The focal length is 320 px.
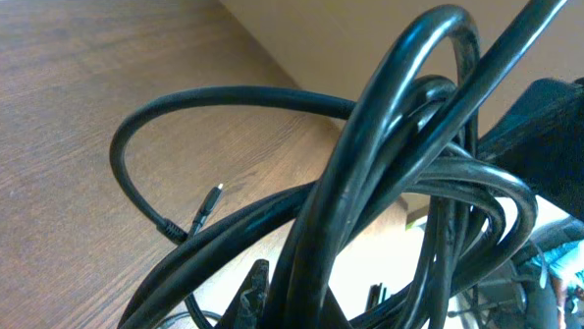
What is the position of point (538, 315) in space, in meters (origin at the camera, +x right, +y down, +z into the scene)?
(1.730, 1.061, 2.205)

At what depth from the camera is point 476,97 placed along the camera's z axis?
0.079 m

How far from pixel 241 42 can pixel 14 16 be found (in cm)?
45.2

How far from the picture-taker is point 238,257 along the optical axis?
0.461 meters

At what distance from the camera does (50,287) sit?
307 millimetres

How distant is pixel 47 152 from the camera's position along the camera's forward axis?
1.217ft

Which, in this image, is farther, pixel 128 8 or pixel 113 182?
pixel 128 8

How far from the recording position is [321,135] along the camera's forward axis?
2.625 feet

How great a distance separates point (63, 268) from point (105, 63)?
0.320 m

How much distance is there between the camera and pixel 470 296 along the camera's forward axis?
2.665m

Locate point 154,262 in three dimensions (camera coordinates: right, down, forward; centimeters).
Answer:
(-16.6, 11.8, 38.2)

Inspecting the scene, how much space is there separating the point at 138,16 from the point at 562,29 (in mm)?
809

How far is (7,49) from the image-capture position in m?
0.406

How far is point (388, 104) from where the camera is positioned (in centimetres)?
6.5

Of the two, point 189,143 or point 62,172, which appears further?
point 189,143

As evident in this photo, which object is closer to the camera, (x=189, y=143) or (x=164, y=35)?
(x=189, y=143)

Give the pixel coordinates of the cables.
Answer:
(390, 157)

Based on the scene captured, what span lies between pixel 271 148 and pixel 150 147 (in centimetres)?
24.3
